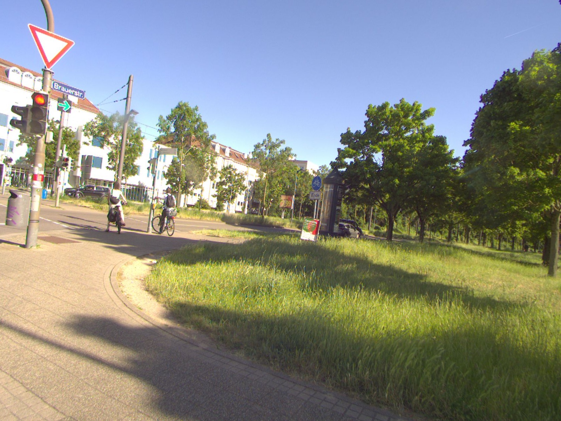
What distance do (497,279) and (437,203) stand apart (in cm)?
1702

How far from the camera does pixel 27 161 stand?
4097 centimetres

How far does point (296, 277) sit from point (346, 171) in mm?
24512

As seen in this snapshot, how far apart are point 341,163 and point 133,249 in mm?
19109

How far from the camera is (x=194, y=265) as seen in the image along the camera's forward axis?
24.8 ft

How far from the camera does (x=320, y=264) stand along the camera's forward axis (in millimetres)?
9126

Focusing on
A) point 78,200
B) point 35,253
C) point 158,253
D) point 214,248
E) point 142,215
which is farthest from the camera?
point 78,200

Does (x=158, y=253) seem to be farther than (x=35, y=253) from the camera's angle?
Yes

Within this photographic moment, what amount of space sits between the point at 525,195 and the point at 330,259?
1028 cm

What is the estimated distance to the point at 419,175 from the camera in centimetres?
2336

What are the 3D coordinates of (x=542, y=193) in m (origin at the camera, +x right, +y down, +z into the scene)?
(10.78, -0.65, 14.50)

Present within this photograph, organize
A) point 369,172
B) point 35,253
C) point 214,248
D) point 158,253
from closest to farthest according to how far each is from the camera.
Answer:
point 35,253
point 158,253
point 214,248
point 369,172

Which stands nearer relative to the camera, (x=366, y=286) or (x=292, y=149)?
(x=366, y=286)

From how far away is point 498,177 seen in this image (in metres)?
14.5

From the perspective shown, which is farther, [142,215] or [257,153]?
[257,153]

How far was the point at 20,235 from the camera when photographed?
884cm

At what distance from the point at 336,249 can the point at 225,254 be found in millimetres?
4857

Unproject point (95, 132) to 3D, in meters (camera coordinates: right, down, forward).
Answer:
(-15.83, -6.40, 29.42)

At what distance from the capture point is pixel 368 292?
20.0 feet

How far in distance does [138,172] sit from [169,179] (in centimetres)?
547

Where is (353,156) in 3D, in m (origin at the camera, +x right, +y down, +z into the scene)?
(5.40, -3.81, 25.76)

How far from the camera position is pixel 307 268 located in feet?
26.2

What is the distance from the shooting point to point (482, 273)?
13.0 meters
